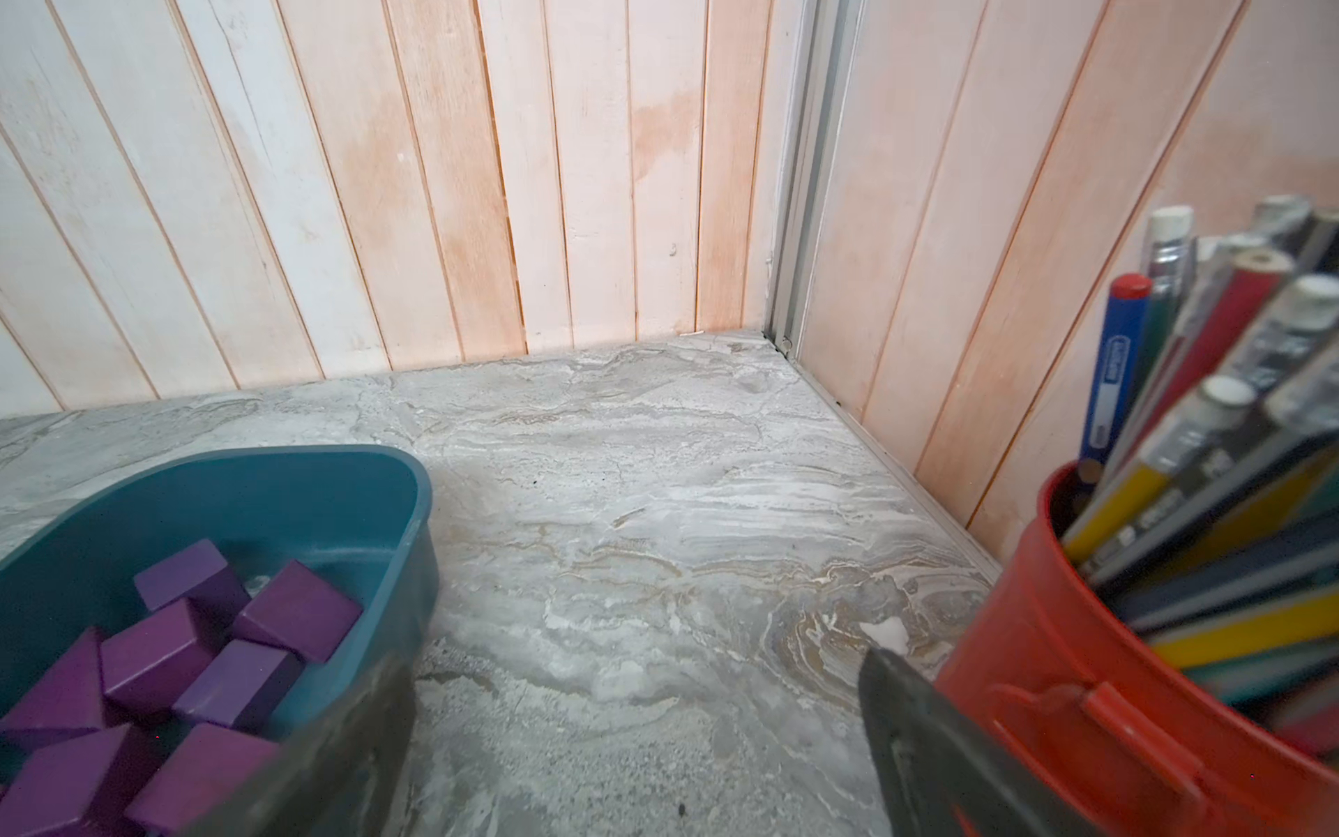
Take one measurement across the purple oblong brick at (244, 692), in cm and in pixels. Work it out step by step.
True size ≈ 3.5 cm
Edges: (210, 663), (269, 714)
Size in the image = √((269 - 210)² + (714 - 663)²) = 78 px
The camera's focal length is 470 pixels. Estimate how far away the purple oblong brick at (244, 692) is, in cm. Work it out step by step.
Distance from the camera = focal length · true size / size in the image = 470 · 3.5 / 78 = 21.1 cm
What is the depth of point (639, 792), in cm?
18.0
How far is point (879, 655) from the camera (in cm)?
9.0
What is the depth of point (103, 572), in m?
0.224
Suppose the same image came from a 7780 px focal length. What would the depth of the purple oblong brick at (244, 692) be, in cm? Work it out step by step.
Distance from the camera = focal length · true size / size in the image = 7780 · 3.5 / 78 = 349.1 cm
